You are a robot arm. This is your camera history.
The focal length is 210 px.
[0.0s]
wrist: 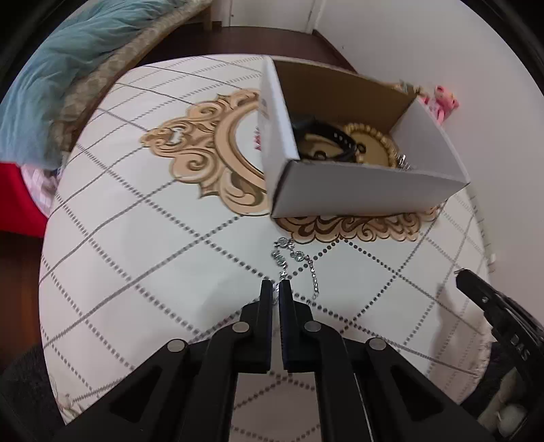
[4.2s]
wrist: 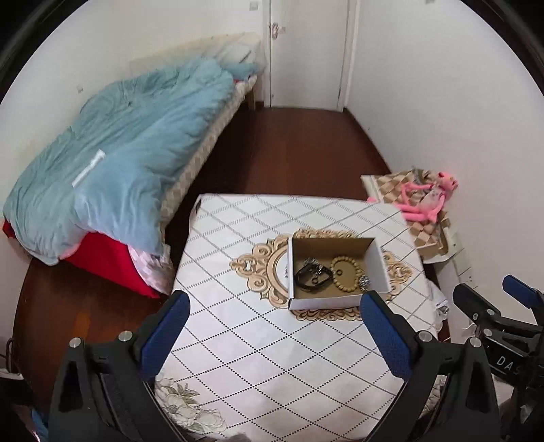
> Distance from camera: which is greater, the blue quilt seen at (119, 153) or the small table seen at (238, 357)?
blue quilt
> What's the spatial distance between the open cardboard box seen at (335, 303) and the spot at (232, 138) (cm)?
166.4
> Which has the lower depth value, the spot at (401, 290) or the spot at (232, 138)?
spot at (401, 290)
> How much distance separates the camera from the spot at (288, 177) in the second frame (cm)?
132.2
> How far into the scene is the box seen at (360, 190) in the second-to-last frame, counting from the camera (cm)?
12.4
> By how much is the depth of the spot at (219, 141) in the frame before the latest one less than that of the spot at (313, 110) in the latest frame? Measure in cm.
195.5
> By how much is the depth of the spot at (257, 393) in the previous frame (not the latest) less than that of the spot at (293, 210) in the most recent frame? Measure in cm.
41.5
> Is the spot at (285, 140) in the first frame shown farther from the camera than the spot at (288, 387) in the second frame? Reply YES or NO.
NO
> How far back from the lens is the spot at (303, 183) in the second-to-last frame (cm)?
11.1
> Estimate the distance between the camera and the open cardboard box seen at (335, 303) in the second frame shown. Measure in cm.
34.2
